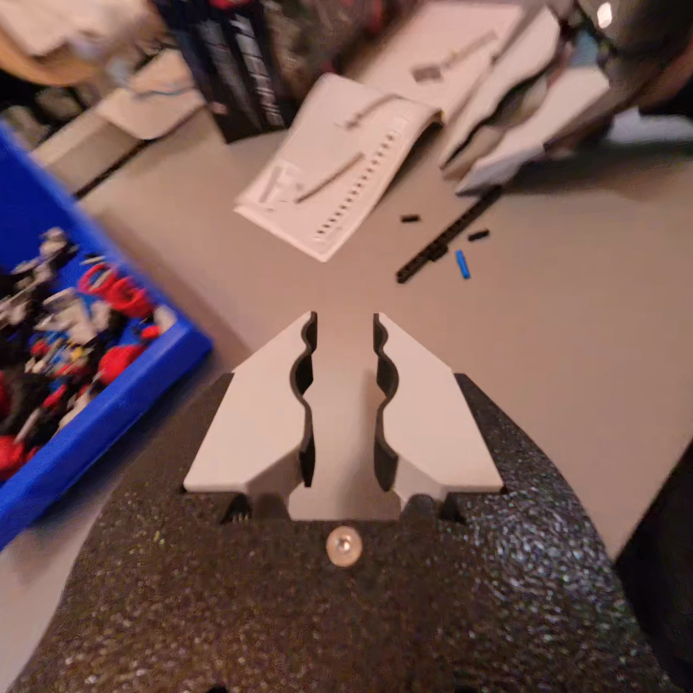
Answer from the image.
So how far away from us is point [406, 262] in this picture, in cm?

24 cm.

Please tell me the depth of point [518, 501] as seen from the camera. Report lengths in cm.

6 cm.

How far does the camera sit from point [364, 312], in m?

0.23 m.

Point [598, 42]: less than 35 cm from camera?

Yes.

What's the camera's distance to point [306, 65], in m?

0.30 m.

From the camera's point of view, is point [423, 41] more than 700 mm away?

No.

